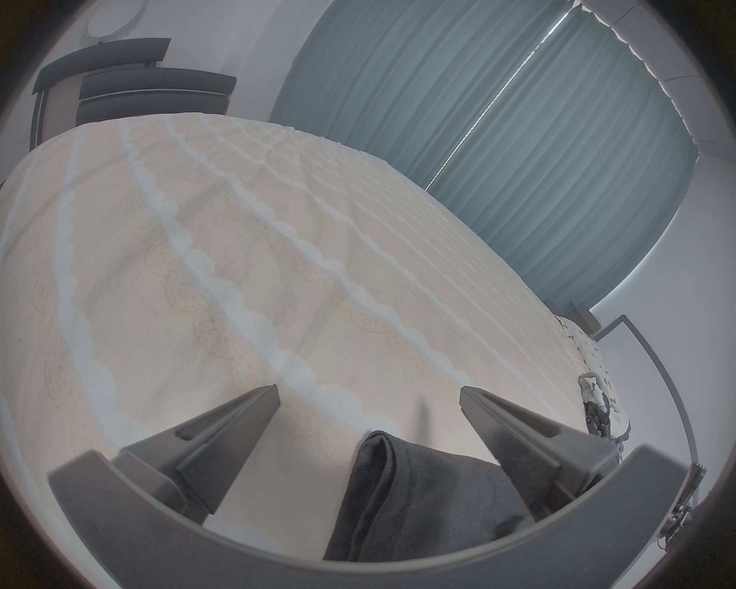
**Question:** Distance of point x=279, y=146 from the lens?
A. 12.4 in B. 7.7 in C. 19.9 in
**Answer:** A.

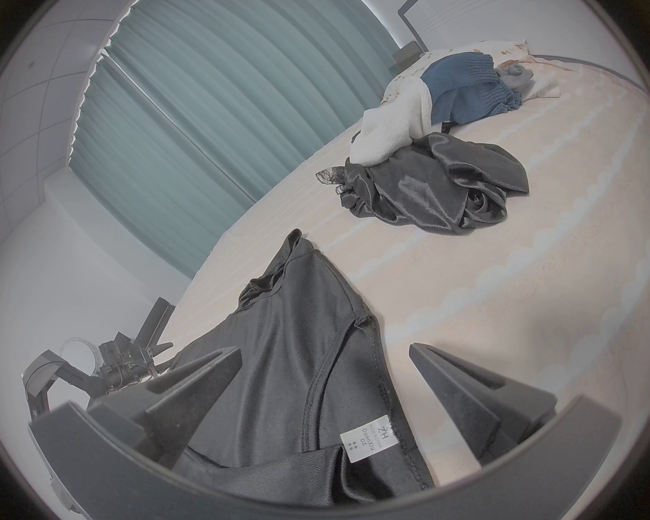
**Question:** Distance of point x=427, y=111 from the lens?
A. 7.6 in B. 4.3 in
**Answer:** A.

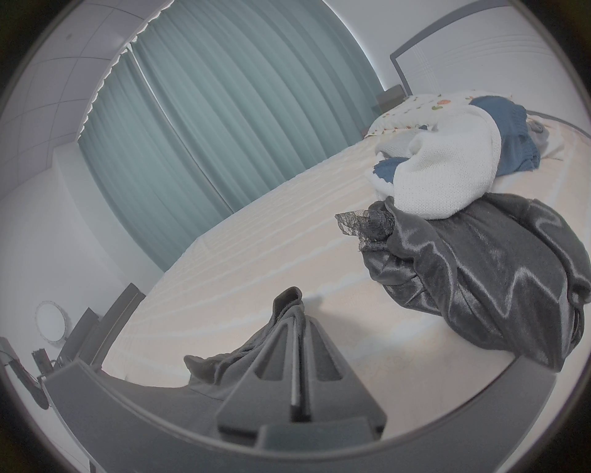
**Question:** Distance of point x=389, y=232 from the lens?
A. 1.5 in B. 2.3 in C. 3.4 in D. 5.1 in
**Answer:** D.

